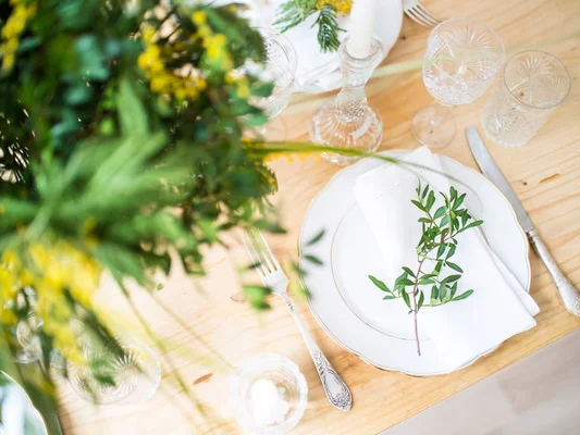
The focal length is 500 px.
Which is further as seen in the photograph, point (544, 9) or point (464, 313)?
point (544, 9)

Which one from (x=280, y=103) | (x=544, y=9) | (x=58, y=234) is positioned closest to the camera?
(x=58, y=234)

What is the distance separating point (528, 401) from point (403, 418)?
8.2 inches

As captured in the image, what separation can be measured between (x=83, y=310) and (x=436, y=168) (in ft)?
1.82

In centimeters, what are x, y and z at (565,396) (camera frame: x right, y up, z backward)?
(43, -28, -79)

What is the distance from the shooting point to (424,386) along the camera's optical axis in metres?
0.75

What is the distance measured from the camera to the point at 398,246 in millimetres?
751

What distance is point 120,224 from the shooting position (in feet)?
1.09

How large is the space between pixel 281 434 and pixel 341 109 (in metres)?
0.52

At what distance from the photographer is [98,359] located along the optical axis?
37 centimetres

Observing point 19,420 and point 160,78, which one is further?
point 19,420

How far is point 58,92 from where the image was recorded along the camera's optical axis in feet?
1.25

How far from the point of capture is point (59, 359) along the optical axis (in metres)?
0.56

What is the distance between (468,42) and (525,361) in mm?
527

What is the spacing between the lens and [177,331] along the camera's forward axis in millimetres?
768

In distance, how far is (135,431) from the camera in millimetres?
737

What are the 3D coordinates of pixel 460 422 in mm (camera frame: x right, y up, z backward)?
(260, -312, -763)

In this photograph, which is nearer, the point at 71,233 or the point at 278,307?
the point at 71,233

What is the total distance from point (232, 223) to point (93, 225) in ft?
0.32

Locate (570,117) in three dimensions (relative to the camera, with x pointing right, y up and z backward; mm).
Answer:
(482, 171, -861)

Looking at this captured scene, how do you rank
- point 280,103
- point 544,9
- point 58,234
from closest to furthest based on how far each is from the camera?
point 58,234 < point 280,103 < point 544,9

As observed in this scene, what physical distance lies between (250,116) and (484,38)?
622 mm

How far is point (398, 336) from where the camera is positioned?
745mm
